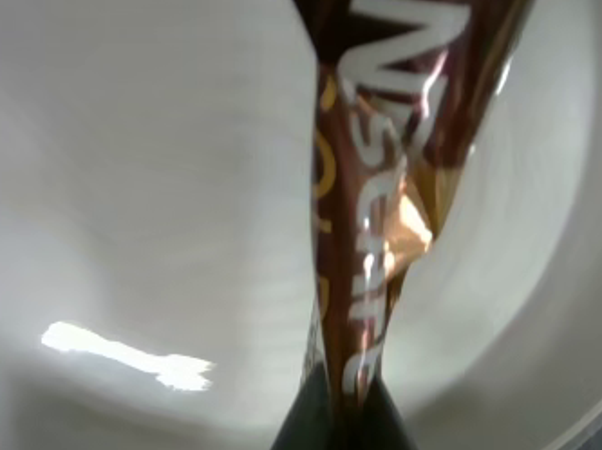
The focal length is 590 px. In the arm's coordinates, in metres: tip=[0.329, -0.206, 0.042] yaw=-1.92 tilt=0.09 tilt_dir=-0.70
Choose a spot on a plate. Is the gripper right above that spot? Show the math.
Plate: at (42, 94)
Spot straight below the gripper: (340, 267)
Error right in the image ≈ -0.057 m
Error up in the image ≈ 0.041 m
Image right, in the arm's axes = (cos(yaw), sin(yaw)) = (cos(-1.92), sin(-1.92)) = (-0.342, -0.940)
Image up, in the arm's axes = (-sin(yaw), cos(yaw)) = (0.940, -0.342)
Move = error right · image right + error up · image up = -0.057 · (-0.342, -0.940) + 0.041 · (0.940, -0.342) = (0.058, 0.040) m
Target = tip + move = (0.329, -0.206) + (0.058, 0.040) = (0.387, -0.166) m
Length of the move = √(0.058² + 0.040²) = 0.070 m
Lined up (within 0.02 m)? 0.070 ≥ 0.02, so no
